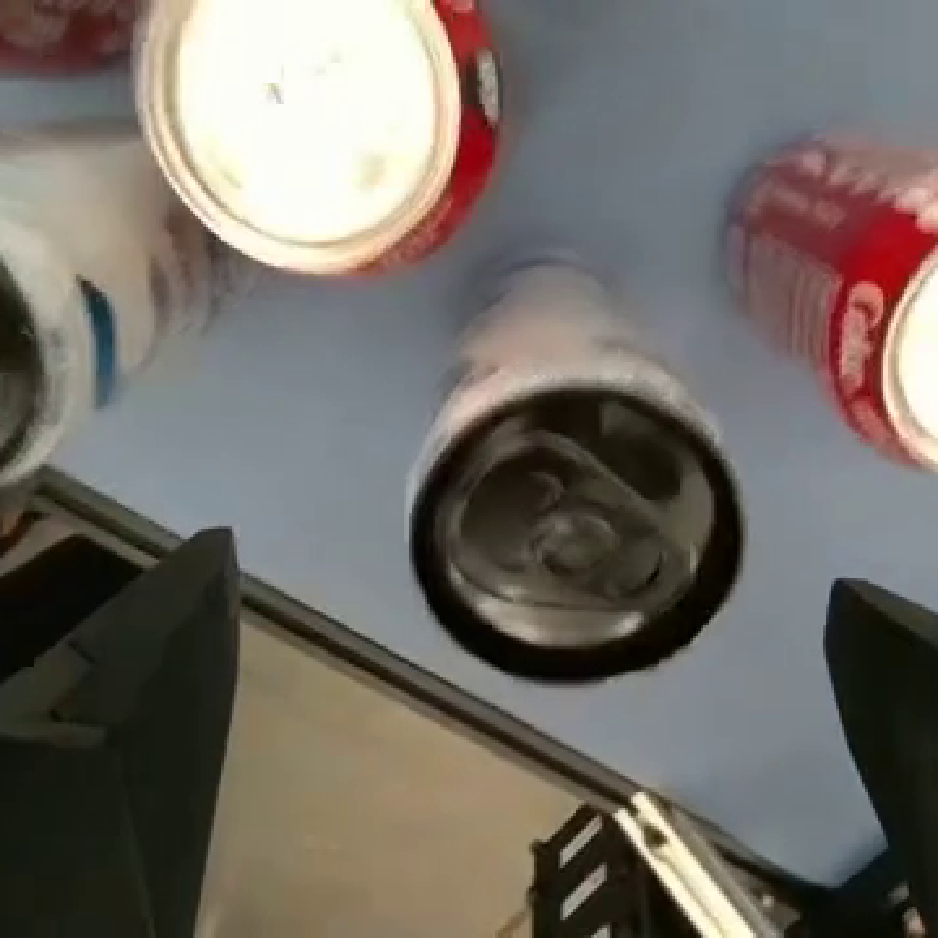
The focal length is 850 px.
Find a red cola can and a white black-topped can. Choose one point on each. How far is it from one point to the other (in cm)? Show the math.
Red cola can: at (316, 100), depth ≈ 13.9 cm
White black-topped can: at (577, 498), depth ≈ 13.2 cm
Gap across the image ≈ 7.8 cm
Depth gap = 13.9 - 13.2 = 0.7 cm
Total distance = √(gap across the image² + depth gap²) = √(7.8² + 0.7²) = 7.8 cm
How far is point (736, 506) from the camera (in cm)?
13.2
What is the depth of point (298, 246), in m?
0.15
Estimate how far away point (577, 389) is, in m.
0.12
